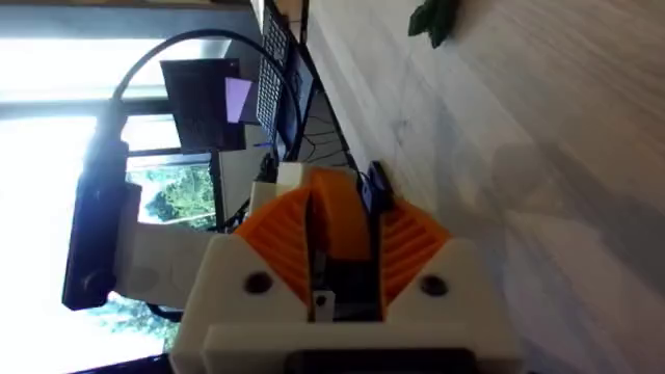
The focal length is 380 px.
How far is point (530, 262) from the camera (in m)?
0.26
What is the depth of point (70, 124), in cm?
258.5
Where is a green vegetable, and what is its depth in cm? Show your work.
Pixel: (434, 19)
Opposite edges: (411, 15), (456, 26)
Span in pixels = √((456 − 411)² + (26 − 15)²) = 46 px
Physical span ≈ 4.1 cm
Depth = focal length × physical span / span in pixels = 380 × 4.1 / 46 = 33.9 cm
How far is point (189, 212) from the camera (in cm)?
302.5
